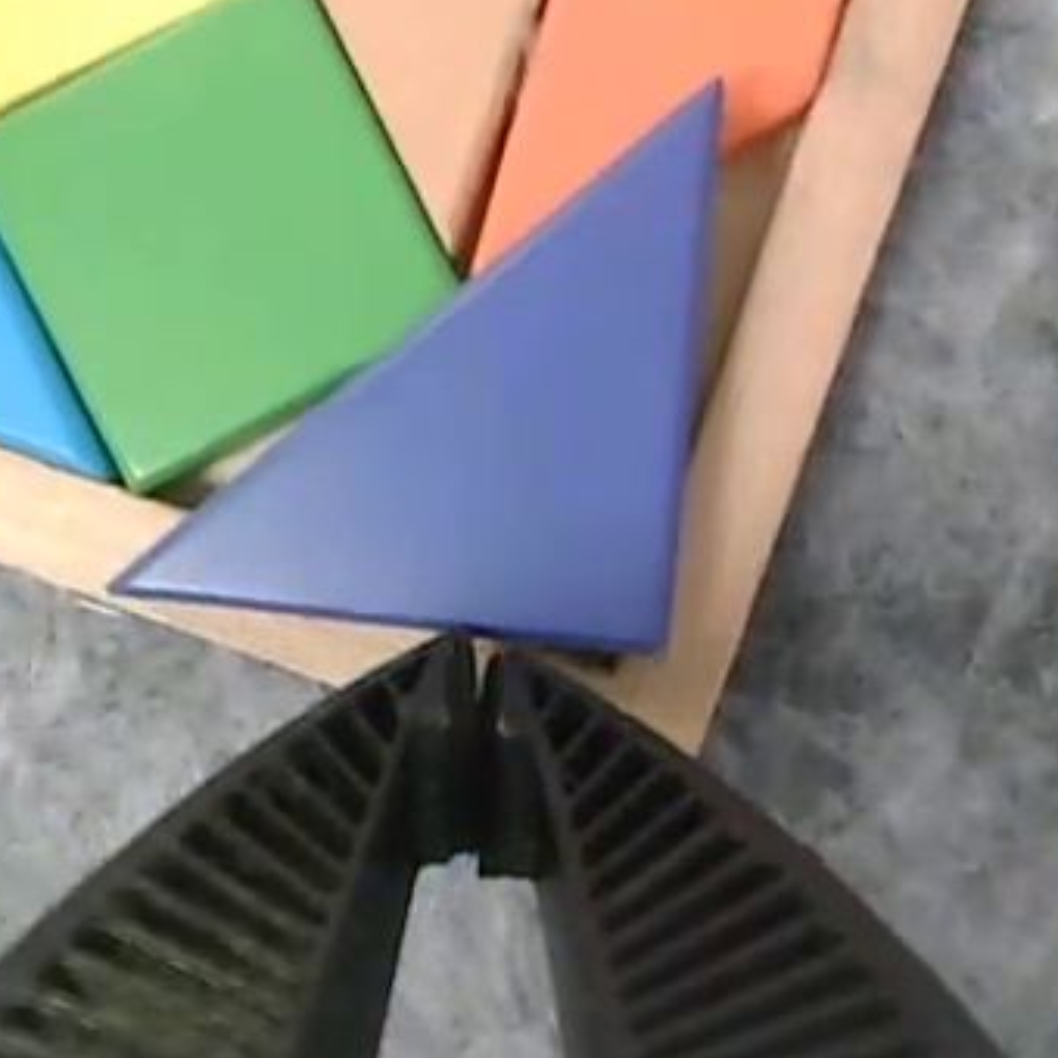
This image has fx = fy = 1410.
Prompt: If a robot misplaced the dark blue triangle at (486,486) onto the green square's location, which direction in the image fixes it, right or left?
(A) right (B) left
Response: A

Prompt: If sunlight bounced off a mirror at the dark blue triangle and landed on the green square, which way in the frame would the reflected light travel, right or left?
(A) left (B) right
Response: A

